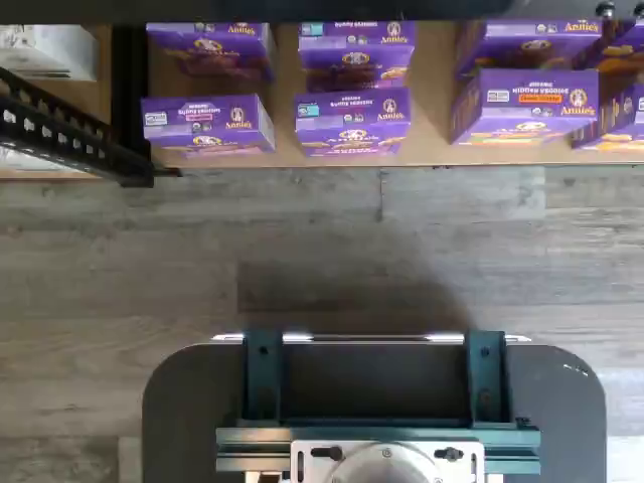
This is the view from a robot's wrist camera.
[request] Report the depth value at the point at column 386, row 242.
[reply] Approx. 99.4 cm
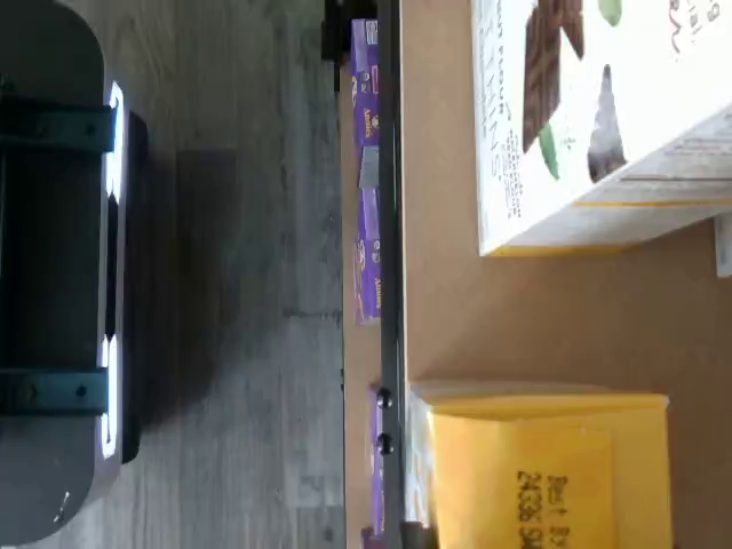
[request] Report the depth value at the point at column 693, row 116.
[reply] Approx. 11.3 cm
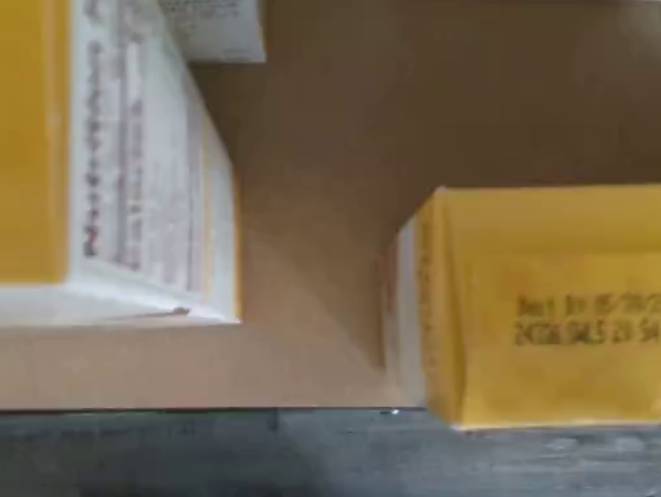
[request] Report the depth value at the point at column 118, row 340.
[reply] Approx. 27.4 cm
